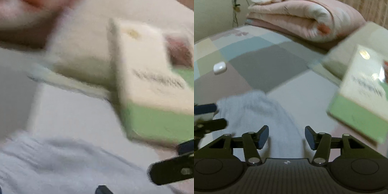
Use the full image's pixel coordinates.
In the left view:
the pale blue garment at (x=59, y=173) z-depth: 226 millimetres
camera-to-spot at pixel (x=127, y=168) distance: 273 millimetres
the spot at pixel (x=70, y=79) to the pale blue garment at (x=59, y=173) straight line: 265 millimetres
